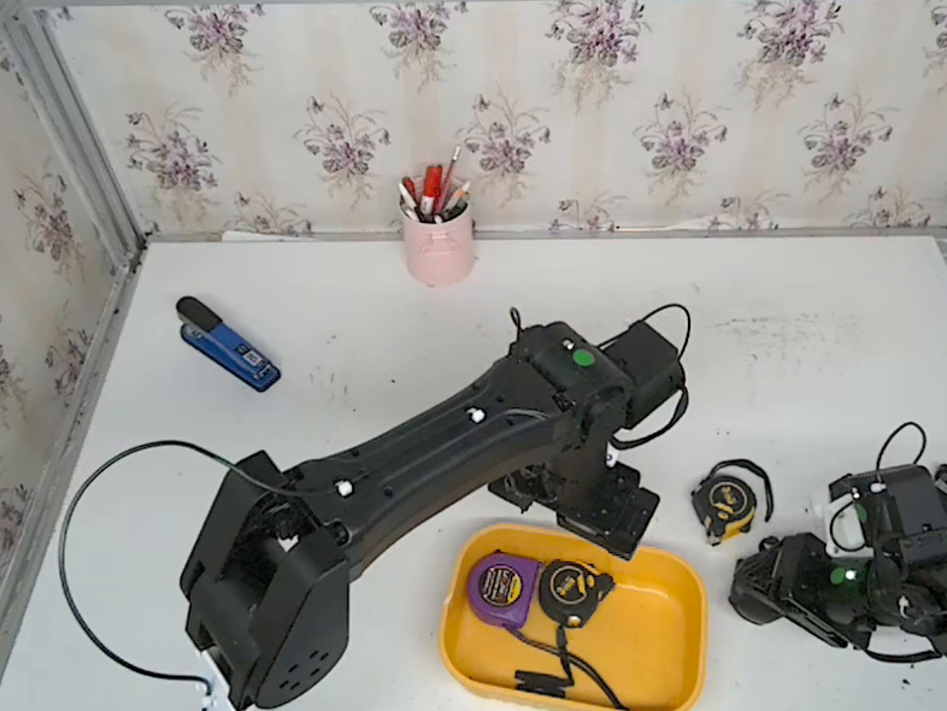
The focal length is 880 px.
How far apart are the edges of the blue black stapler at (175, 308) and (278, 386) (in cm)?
16.0
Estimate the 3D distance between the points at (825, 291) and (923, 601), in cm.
62.6
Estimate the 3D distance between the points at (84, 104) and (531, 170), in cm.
56.8
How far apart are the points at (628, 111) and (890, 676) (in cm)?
70.5
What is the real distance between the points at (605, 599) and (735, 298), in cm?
46.9
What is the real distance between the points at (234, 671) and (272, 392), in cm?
59.5
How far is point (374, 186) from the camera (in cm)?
120.6
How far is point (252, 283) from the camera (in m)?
1.226
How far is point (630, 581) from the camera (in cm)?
90.1
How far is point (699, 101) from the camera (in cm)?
112.6
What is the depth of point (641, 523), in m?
0.744
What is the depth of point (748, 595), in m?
0.831
